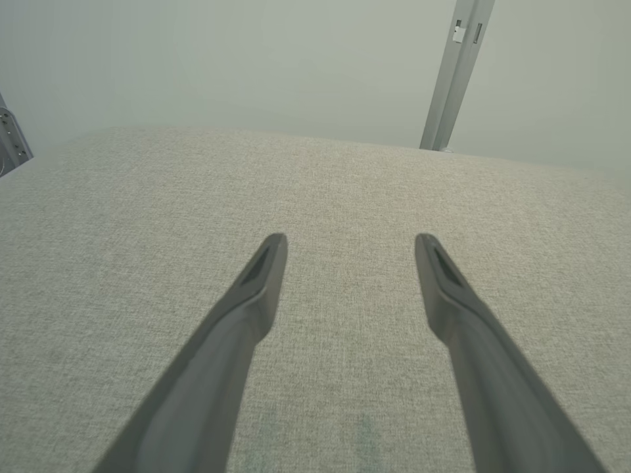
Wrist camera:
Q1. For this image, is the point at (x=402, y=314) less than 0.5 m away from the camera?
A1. yes

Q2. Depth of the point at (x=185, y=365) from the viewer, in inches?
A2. approx. 2.7 in

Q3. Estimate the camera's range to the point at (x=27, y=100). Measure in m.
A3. approx. 0.664 m

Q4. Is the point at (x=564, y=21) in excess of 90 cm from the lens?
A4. no

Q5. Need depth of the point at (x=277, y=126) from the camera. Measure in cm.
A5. approx. 67.2 cm

